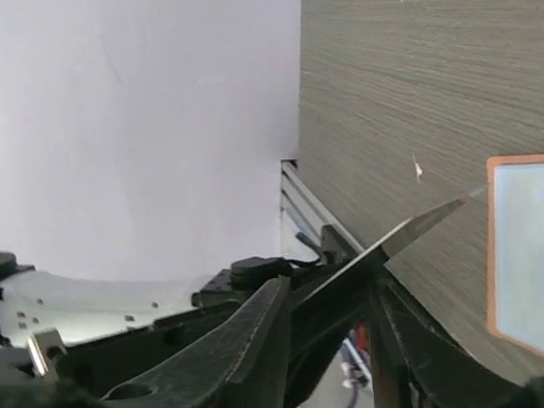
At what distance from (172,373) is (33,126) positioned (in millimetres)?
670

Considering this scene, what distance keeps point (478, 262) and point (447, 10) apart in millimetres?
162

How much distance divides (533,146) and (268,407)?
222 millimetres

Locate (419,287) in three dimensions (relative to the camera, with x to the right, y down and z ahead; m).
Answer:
(0.114, 0.064, 0.396)

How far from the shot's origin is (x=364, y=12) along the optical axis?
1.510 feet

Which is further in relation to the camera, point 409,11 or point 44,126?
point 44,126

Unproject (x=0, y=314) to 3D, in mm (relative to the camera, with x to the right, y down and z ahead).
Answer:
(-240, 99, 497)

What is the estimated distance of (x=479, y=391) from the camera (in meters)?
0.07

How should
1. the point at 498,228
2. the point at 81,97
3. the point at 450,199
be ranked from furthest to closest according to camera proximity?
the point at 81,97, the point at 450,199, the point at 498,228

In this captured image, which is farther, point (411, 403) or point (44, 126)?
point (44, 126)

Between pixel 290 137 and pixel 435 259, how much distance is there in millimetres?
433

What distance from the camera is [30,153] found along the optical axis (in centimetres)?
69.5

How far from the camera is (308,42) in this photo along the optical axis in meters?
0.62

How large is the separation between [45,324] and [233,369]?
0.46 m

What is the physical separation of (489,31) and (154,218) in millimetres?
564

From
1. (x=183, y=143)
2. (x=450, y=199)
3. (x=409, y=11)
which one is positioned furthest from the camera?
(x=183, y=143)

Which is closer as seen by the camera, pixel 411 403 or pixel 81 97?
pixel 411 403

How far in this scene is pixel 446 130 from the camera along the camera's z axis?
1.130ft

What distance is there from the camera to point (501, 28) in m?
0.28

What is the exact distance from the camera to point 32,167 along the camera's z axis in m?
0.70

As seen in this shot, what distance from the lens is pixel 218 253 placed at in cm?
80.8

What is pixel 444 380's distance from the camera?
75 millimetres

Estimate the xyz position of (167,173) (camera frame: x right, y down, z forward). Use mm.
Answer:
(-140, -41, 747)
